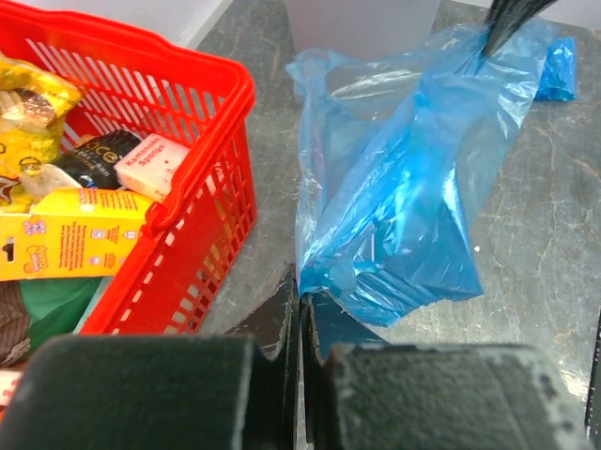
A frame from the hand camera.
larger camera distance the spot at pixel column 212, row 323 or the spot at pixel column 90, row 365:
the spot at pixel column 212, row 323
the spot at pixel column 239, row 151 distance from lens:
36.0 centimeters
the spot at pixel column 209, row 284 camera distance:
42.7 centimeters
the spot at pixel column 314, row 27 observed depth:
46.3 centimeters
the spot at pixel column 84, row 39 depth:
34.9 centimeters
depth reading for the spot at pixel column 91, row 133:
50.1 centimeters
